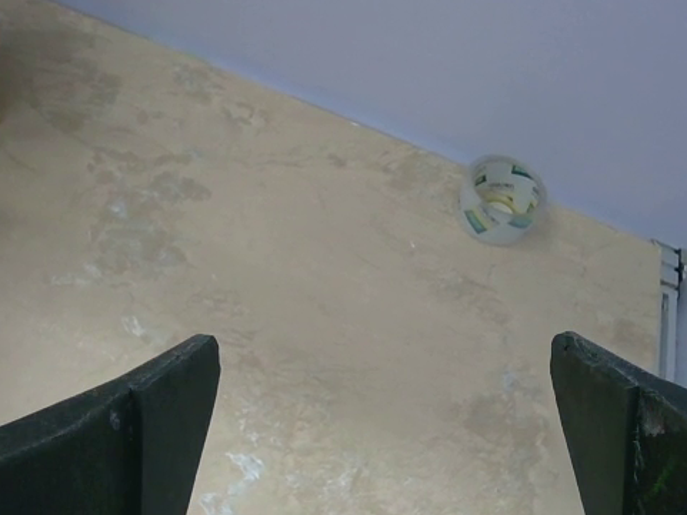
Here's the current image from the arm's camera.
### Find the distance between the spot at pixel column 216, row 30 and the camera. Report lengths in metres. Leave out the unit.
0.689

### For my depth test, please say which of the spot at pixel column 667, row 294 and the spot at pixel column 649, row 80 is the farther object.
spot at pixel column 667, row 294

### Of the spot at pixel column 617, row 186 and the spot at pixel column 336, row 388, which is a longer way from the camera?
spot at pixel column 617, row 186

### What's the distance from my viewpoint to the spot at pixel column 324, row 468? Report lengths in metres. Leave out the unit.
0.457

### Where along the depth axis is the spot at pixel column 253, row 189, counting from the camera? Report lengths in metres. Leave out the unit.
0.612

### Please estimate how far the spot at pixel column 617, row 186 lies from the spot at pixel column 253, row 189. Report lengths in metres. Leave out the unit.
0.418

